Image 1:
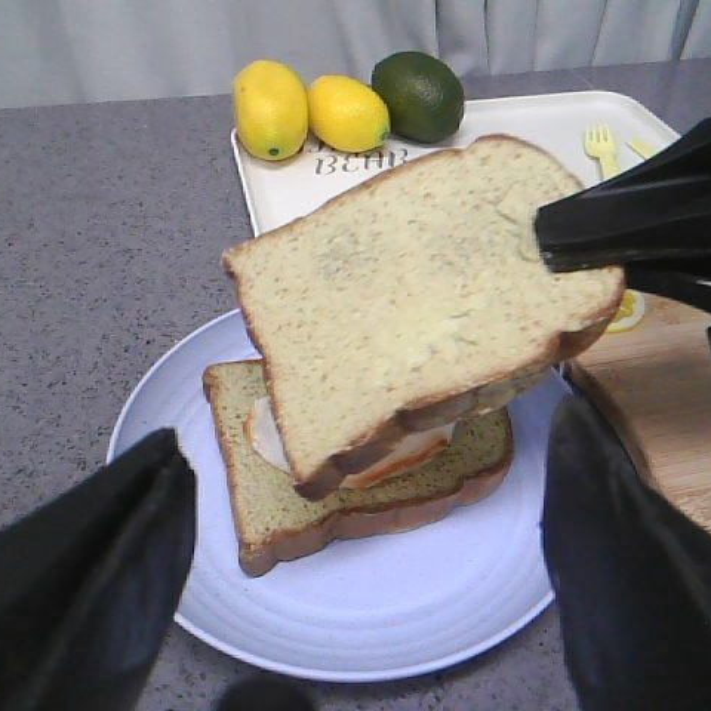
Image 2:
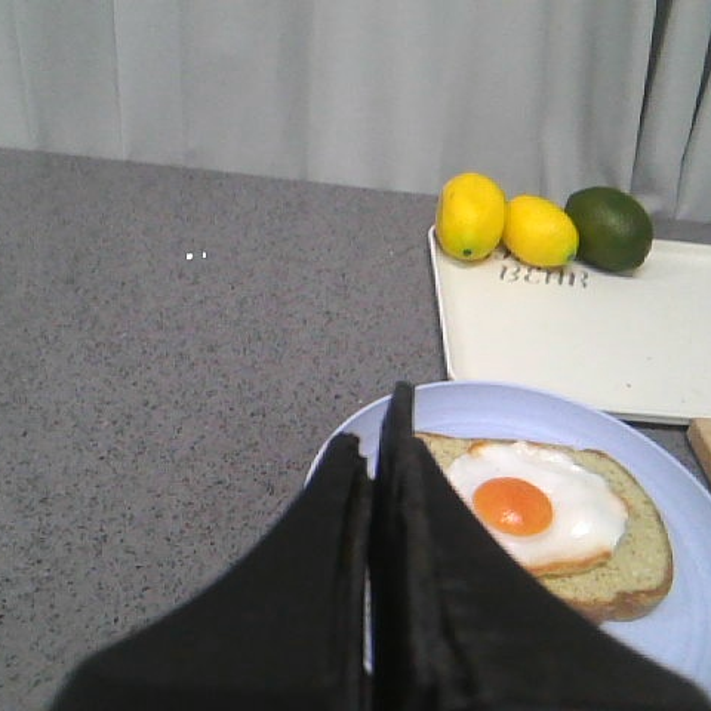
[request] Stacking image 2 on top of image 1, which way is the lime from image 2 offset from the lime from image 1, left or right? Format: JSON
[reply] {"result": "right"}
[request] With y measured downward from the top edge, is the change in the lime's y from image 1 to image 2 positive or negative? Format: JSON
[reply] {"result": "positive"}
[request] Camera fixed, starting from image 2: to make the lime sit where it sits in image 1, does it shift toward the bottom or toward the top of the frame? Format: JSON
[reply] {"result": "toward the top"}
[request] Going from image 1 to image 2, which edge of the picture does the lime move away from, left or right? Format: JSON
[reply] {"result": "left"}
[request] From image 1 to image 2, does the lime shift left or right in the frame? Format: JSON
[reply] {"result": "right"}
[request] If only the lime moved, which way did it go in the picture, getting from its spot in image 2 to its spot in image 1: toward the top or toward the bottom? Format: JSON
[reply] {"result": "toward the top"}
